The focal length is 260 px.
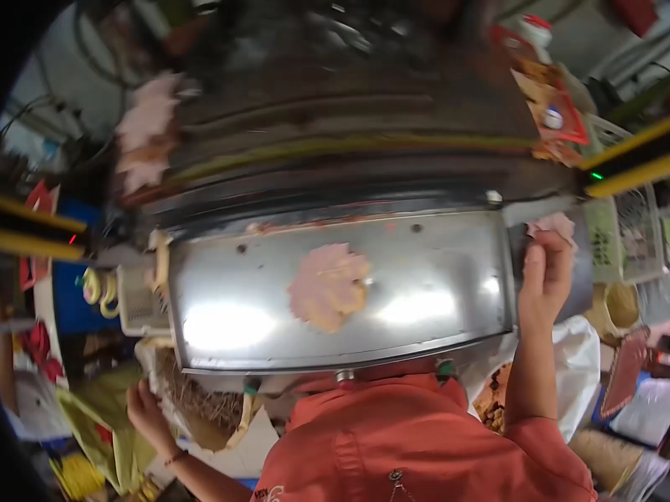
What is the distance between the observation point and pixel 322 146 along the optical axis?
0.22 meters

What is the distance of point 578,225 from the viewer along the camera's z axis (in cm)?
31.0

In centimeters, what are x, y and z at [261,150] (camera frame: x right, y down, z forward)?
(-6.7, -8.8, 21.0)

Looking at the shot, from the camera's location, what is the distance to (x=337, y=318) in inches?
12.24

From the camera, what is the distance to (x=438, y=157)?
0.793 ft

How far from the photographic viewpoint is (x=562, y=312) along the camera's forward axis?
0.34 meters

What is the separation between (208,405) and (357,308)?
0.47 metres

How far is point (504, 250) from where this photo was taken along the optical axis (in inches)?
12.71

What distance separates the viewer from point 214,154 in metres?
0.20

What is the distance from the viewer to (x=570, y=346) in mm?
454

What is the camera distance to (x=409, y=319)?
341mm

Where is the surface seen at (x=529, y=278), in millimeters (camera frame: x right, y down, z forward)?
(195, 27, 205)

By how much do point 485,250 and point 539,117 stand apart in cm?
23.5

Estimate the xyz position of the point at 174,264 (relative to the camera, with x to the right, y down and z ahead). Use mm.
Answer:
(-262, 19, 361)
